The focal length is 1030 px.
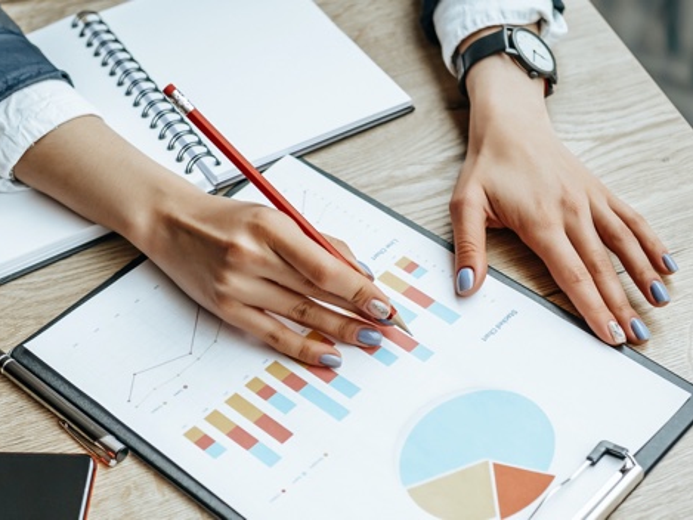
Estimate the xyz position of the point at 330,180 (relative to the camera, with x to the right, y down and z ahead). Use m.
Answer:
(-0.01, -0.07, 0.87)

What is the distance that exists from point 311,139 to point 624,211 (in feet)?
0.89

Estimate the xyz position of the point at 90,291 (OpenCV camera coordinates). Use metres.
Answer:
(-0.20, 0.02, 0.80)

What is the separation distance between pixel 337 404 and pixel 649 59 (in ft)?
4.22

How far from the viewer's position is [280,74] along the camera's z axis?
95cm

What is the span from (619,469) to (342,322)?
0.22m

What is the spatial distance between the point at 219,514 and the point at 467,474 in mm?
161

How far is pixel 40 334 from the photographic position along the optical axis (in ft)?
2.53

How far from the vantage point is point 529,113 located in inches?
35.3

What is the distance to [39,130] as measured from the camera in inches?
34.0

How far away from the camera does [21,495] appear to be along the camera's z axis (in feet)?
2.21

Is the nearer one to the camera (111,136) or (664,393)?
(664,393)

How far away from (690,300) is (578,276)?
3.5 inches

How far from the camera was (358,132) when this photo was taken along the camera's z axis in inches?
36.1

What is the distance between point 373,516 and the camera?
2.13 ft

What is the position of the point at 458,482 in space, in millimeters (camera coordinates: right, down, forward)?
(72, 143, 661)

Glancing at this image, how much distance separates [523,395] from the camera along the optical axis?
70 centimetres

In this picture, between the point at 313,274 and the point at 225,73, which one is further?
the point at 225,73

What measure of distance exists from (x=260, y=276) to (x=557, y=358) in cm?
22

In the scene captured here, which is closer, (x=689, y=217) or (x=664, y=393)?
(x=664, y=393)

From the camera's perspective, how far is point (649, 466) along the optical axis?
0.67m
